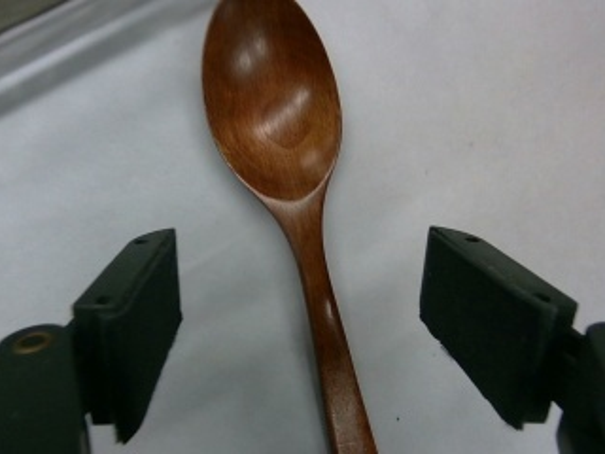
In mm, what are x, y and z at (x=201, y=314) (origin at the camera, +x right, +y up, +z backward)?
(-32, -28, -129)

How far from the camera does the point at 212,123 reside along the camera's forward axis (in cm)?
12.3

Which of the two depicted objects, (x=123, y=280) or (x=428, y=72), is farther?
(x=428, y=72)

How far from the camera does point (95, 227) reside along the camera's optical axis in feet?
0.41

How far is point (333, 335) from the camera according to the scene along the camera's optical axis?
0.13 meters

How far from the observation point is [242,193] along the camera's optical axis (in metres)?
0.13

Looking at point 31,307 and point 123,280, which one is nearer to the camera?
point 123,280

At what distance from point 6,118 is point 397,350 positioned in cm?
14.7

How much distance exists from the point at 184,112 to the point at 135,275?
7.7cm

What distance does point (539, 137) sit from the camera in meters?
0.15

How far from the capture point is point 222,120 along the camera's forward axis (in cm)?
12.4

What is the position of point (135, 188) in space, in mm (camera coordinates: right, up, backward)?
(-54, 12, -128)

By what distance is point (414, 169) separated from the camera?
14.4 centimetres

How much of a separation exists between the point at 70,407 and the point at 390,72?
13.6cm

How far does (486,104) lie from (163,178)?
0.377ft

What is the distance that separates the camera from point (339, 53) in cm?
14.2

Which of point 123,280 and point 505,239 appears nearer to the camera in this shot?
point 123,280
